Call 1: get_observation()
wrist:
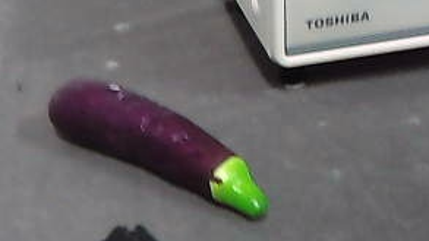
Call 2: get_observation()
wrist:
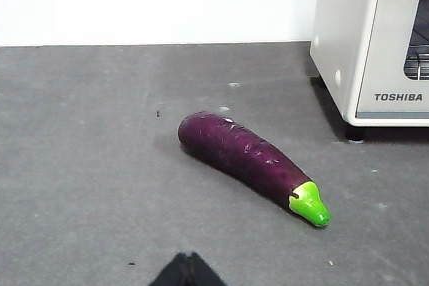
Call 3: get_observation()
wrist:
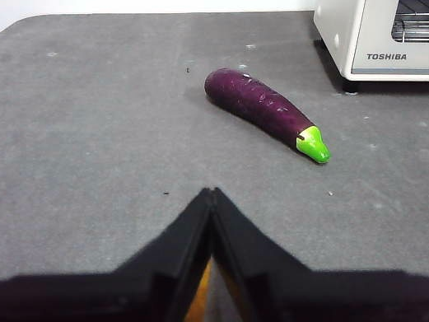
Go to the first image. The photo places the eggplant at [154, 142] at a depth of 37.9 centimeters.
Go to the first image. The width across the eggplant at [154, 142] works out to 3.8 centimeters.
